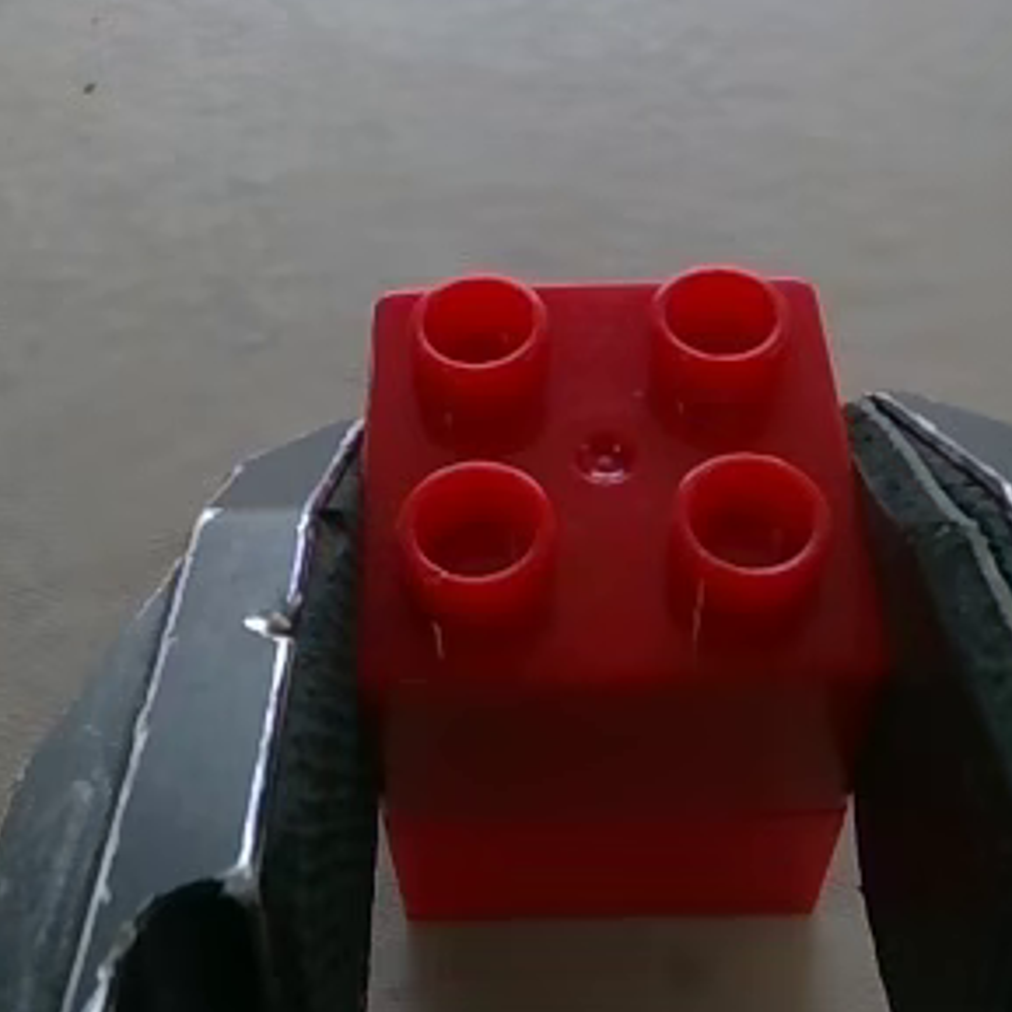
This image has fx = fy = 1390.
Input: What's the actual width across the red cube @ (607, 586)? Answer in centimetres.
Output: 2.9 centimetres
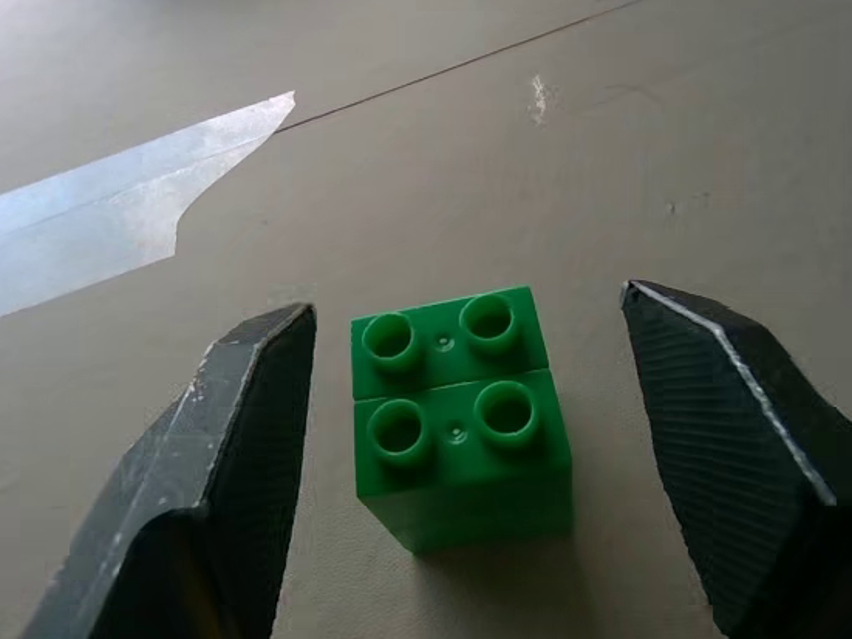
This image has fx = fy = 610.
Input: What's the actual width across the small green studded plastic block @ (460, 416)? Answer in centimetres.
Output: 3.2 centimetres
